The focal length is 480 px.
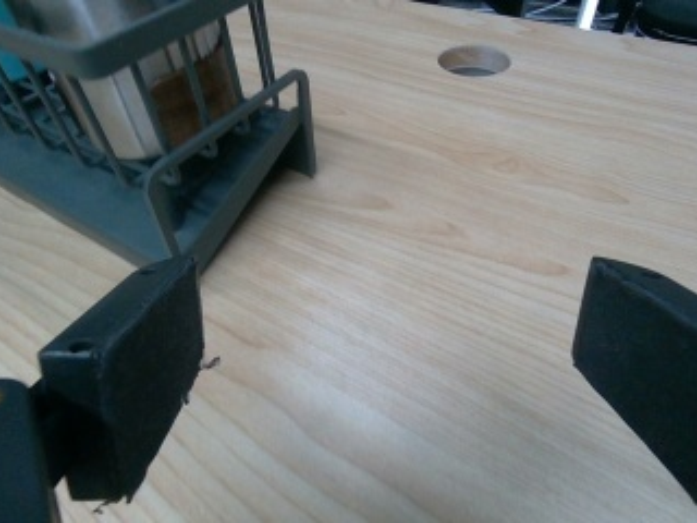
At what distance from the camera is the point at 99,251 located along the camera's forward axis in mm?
221

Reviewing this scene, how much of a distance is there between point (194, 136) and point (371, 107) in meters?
0.144

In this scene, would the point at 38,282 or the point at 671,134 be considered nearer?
the point at 38,282

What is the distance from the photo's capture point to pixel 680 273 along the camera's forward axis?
0.632 feet

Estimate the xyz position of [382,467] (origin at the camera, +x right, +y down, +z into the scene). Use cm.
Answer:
(1.0, 6.4, 14.7)

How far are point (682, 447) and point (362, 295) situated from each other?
0.431 ft

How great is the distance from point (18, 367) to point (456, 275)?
0.177 m

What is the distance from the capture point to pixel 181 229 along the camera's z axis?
194 millimetres

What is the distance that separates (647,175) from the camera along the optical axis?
235mm

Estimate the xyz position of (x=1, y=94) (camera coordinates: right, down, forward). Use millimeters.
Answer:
(-184, -88, 246)

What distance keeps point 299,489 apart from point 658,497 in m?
0.105

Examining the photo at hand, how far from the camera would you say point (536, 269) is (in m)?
0.198

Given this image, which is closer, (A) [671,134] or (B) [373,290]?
(B) [373,290]

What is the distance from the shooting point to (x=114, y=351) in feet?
0.208

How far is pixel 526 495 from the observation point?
5.48 inches

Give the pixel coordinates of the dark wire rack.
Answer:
(208, 186)

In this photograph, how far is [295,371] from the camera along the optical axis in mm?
172
